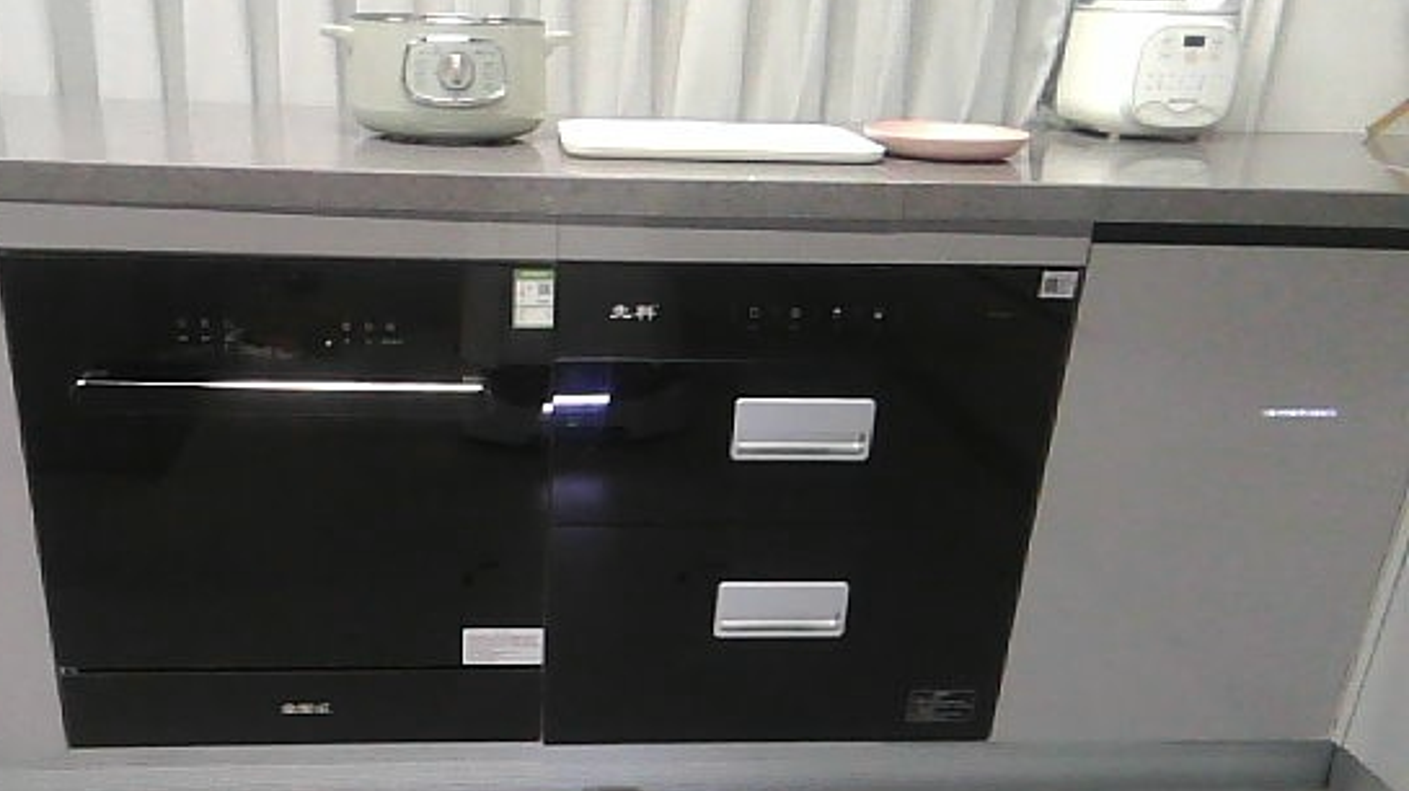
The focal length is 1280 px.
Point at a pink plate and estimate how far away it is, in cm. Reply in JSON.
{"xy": [929, 140], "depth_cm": 149.8}
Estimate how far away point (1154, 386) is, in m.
1.516
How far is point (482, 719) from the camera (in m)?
1.633
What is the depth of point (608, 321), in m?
1.414
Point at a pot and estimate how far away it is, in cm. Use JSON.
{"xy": [430, 76], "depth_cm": 146.7}
